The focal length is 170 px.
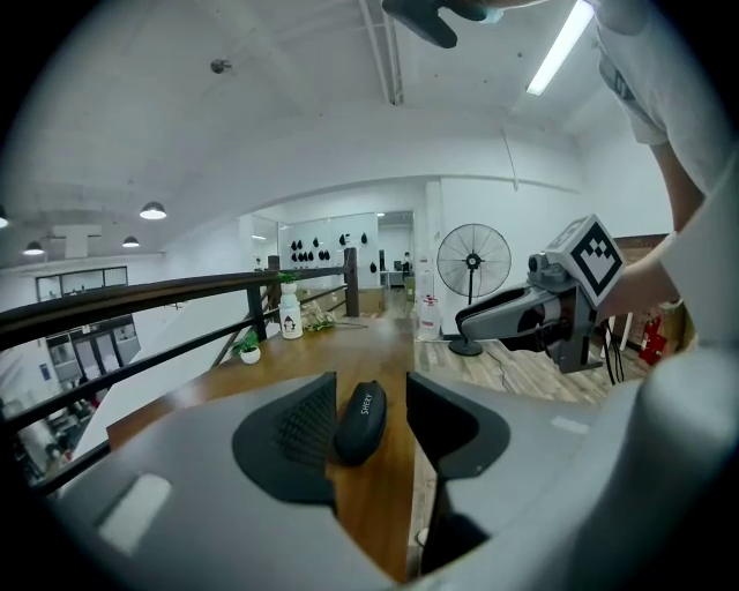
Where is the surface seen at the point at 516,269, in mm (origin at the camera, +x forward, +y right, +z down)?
(1830, 1826, -273)

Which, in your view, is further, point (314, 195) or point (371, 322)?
point (314, 195)

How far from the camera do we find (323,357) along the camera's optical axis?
52.9cm

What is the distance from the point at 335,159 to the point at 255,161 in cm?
153.5

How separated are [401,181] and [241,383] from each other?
2472mm

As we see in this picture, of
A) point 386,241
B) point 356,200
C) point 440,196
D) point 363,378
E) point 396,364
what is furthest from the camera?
point 386,241

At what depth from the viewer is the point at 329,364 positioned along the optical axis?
1.608 feet

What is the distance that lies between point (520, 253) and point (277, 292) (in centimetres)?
353.8

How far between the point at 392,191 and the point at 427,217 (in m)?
0.904

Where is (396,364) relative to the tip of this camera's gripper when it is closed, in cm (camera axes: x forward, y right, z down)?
(37.1, 6.2, 16.0)

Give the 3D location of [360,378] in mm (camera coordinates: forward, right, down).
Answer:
(424, -31, 227)

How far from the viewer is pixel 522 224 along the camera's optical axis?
5.682 feet

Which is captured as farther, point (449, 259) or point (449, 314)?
point (449, 314)

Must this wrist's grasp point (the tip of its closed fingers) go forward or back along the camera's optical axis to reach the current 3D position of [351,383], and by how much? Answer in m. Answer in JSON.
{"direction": "forward", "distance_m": 0.291}

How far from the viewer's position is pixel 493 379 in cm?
130.1

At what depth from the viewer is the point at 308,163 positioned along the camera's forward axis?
81.65 inches

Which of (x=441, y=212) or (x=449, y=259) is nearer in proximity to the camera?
(x=449, y=259)

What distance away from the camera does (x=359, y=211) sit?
3.799 meters

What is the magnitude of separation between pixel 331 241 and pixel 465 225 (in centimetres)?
314.2

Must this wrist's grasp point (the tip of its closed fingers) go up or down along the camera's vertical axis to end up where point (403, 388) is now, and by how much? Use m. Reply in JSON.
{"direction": "down", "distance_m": 0.176}

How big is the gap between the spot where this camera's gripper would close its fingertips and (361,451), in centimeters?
19.3

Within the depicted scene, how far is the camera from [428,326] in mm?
2303

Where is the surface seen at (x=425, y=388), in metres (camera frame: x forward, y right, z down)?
(0.091, 0.031, 0.057)

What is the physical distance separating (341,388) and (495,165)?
9.077ft

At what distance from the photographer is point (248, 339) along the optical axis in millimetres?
460

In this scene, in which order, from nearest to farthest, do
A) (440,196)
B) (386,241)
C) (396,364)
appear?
1. (396,364)
2. (440,196)
3. (386,241)

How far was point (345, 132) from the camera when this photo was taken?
1.913m
